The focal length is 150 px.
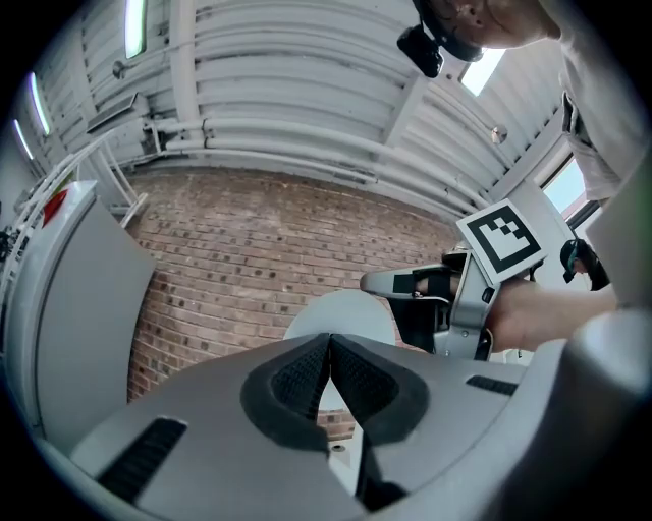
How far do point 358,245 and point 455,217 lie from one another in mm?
1701

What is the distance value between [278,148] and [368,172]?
809mm

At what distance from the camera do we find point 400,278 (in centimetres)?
14.8

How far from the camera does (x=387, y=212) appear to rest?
1.344 m

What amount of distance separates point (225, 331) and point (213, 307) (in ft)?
0.439

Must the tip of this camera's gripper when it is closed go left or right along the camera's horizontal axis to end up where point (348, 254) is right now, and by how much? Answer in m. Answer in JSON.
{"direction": "right", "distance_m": 0.132}

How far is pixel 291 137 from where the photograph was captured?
109.8 cm

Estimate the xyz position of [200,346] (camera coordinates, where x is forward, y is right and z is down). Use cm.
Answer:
(53.8, -59.4, 41.1)

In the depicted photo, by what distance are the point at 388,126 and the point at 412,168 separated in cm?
44.9

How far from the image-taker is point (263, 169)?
4.029 feet

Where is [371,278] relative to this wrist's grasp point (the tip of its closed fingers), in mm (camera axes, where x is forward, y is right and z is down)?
(70, 45, -30)

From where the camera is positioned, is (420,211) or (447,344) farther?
(420,211)

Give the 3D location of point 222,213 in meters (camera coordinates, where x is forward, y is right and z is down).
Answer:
(0.905, -0.712, -0.311)

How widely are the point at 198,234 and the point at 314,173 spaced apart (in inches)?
43.11

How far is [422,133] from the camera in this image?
3.752 feet

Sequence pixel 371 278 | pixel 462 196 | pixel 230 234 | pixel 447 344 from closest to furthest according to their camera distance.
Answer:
pixel 447 344
pixel 371 278
pixel 230 234
pixel 462 196

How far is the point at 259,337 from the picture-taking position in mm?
638

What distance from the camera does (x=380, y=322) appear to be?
16.5 centimetres

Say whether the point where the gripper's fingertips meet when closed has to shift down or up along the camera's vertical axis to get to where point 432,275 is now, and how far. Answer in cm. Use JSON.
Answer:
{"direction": "up", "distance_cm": 3.8}

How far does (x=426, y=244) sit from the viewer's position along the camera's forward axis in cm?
126.5

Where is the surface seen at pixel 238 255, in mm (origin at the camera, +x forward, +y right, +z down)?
(799, -500, -17)

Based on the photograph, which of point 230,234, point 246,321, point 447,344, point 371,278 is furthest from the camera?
point 230,234

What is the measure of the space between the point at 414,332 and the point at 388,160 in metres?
1.554

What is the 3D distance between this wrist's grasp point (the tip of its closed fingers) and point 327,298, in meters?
0.047

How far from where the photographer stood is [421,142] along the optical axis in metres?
1.230

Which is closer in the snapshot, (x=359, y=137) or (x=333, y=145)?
(x=359, y=137)

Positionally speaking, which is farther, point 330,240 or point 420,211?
point 420,211
